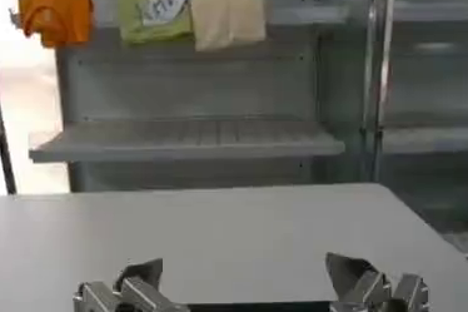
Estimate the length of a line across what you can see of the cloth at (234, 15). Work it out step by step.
Physical span: about 18.7 cm
Edge pixels: (193, 20), (264, 12)
Span in the image = sqrt((264 - 193)^2 + (20 - 12)^2) = 71 px
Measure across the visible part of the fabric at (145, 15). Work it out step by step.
Physical span: about 17.9 cm
Edge pixels: (119, 18), (188, 11)
Span in the image = sqrt((188 - 119)^2 + (18 - 11)^2) = 69 px
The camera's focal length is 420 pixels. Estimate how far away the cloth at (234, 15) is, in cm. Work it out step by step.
Depth = focal length * physical span / span in the image = 420 * 18.7 / 71 = 110.6 cm
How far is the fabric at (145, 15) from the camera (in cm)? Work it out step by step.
Depth = focal length * physical span / span in the image = 420 * 17.9 / 69 = 109.0 cm
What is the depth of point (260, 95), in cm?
152.0
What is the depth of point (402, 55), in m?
1.485
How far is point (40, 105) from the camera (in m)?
1.697
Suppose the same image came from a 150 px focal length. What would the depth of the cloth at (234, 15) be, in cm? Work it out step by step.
Depth = focal length * physical span / span in the image = 150 * 18.7 / 71 = 39.5 cm
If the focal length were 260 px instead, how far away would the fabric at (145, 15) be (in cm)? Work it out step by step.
Depth = focal length * physical span / span in the image = 260 * 17.9 / 69 = 67.4 cm
